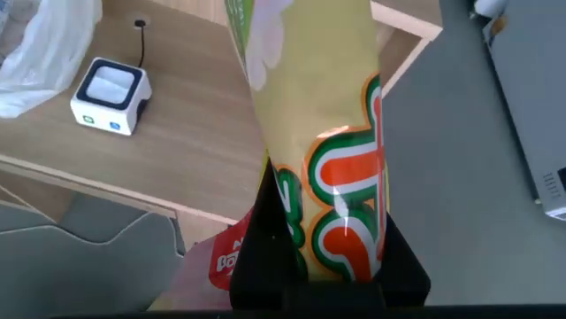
The photo places the spot at pixel [234, 60] at a depth of 0.68 m.
The photo places the spot at pixel [515, 114] at a depth of 2.02 m.
The photo places the spot at pixel [90, 58] at a depth of 0.58 m.
The photo places the spot at pixel [464, 252] at a depth of 1.56 m.
The photo places the spot at pixel [421, 145] at a depth of 1.61 m.
